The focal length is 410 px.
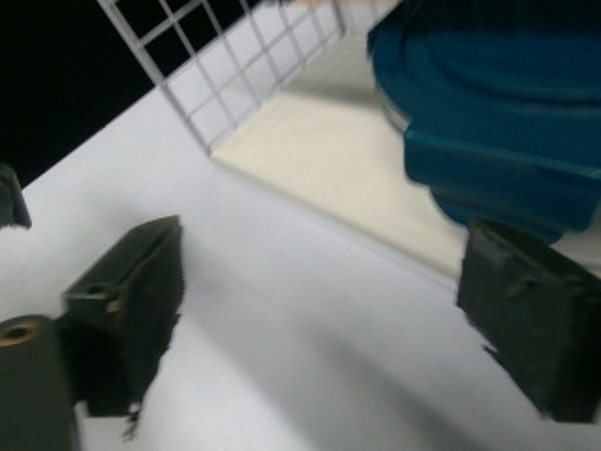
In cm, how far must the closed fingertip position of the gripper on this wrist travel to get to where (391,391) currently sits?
7.5

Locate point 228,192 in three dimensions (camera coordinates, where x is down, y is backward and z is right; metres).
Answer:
(-0.022, -0.273, -0.049)

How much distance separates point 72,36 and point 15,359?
0.502 meters

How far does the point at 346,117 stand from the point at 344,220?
0.084 meters

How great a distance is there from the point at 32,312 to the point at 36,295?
0.62 inches

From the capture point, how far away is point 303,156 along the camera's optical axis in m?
0.247

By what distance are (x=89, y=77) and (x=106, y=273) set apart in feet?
1.624

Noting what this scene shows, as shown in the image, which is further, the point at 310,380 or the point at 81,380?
the point at 310,380

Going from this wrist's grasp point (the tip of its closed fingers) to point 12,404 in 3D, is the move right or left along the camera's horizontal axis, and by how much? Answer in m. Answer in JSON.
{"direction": "left", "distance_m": 0.038}

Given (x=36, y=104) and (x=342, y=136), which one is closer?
(x=342, y=136)

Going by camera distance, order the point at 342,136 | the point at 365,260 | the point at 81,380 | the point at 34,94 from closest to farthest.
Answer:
the point at 81,380 → the point at 365,260 → the point at 342,136 → the point at 34,94

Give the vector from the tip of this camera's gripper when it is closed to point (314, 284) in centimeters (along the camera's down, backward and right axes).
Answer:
(2.2, -8.6, 0.3)

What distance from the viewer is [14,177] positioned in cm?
14.5

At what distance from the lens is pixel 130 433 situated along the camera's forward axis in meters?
0.179

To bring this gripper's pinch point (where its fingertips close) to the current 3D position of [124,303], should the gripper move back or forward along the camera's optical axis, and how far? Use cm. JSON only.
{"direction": "back", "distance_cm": 4.8}

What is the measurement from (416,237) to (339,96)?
0.438 feet

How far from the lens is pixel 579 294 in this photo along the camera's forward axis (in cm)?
6.5

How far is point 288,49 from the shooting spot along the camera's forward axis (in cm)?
38.2

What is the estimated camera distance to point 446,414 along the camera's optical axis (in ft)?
0.467

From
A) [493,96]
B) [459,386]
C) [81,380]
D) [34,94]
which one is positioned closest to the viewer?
[81,380]

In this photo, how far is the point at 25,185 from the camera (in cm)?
46.4

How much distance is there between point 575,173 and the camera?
9.6cm

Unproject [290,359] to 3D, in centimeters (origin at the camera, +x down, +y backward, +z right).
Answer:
(5.8, -17.6, -0.5)

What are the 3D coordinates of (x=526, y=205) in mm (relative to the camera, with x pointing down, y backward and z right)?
(-5, -109, 59)

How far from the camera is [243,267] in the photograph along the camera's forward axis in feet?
0.731

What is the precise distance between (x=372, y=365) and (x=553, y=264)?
102 millimetres

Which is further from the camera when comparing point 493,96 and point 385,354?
point 385,354
